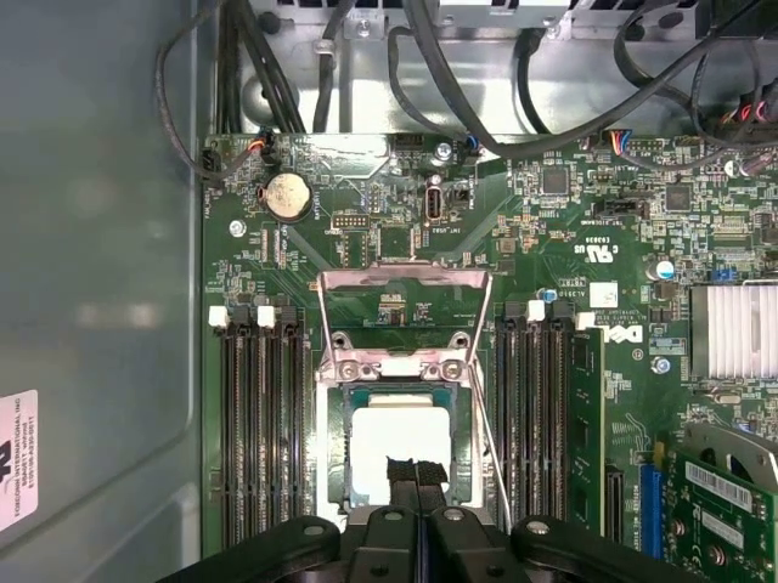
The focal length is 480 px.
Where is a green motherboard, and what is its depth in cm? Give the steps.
Pixel: (590, 248)
Edge pixels: (203, 344), (694, 347)
Size in the image = √((694 − 203)² + (347 − 344)²) = 491 px
Actual size ≈ 22.9 cm
Distance from the camera = focal length × actual size / size in the image = 480 × 22.9 / 491 = 22.4 cm
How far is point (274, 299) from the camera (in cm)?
22.3
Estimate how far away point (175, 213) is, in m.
0.201
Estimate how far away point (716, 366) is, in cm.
21.2
